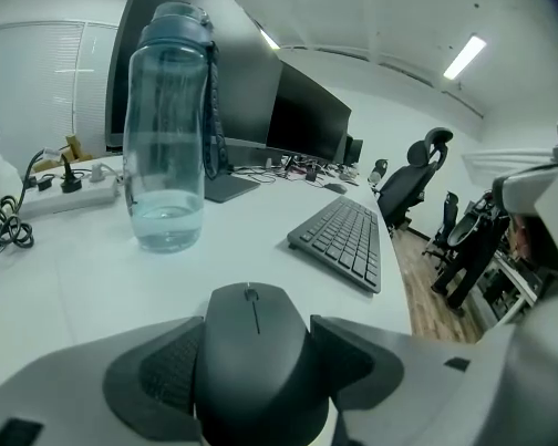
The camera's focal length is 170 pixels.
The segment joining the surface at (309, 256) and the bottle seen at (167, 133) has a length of 8.5 inches.
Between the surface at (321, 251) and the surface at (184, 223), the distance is 6.5 inches.
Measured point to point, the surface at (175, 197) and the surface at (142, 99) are 3.7 inches apart.
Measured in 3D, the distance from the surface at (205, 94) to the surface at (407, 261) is 124.2 inches.
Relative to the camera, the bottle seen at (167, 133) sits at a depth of 4.5 inches.
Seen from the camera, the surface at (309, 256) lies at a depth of 9.0 inches.
